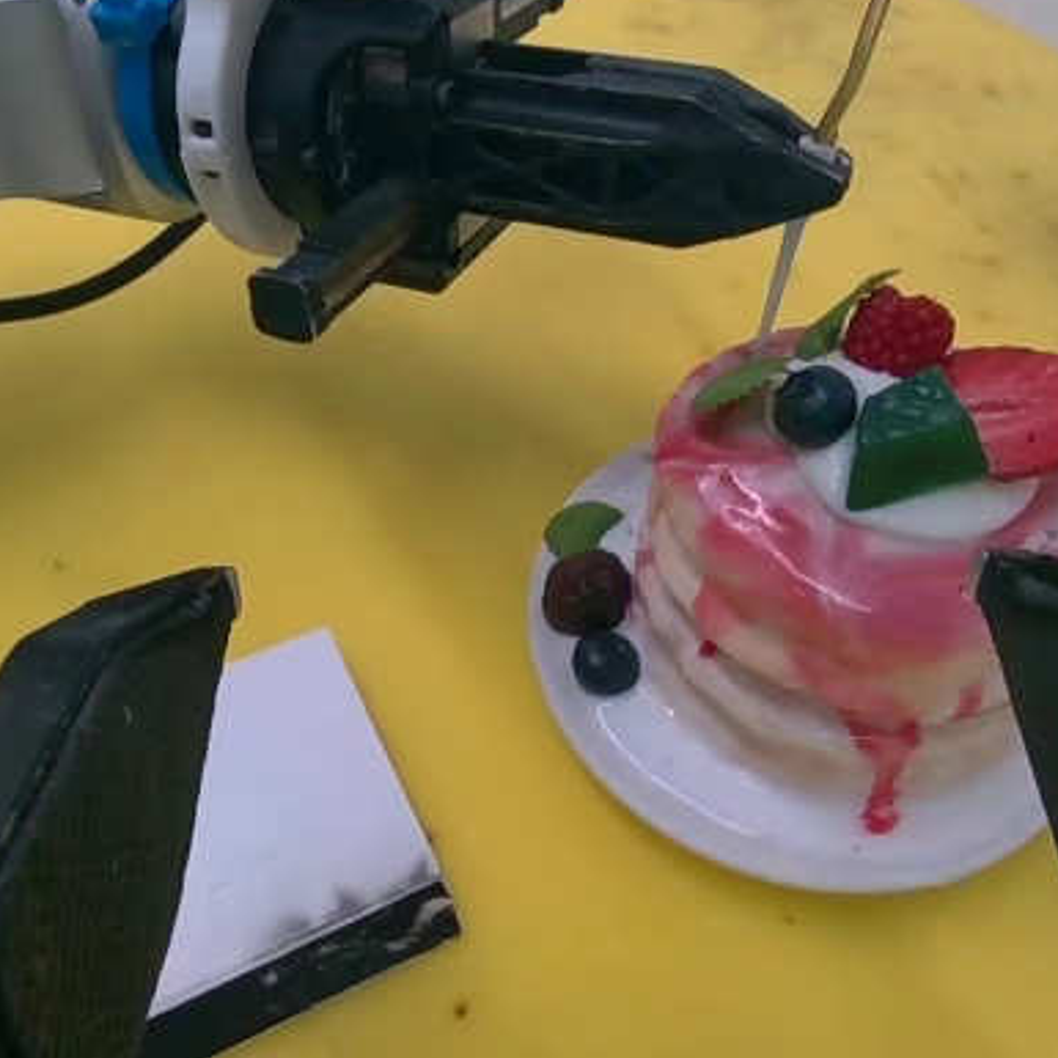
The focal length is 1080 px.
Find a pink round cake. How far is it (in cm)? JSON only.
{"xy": [809, 556], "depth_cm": 18.0}
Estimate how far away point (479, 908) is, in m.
0.205
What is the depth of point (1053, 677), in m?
0.088
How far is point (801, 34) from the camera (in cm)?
44.2
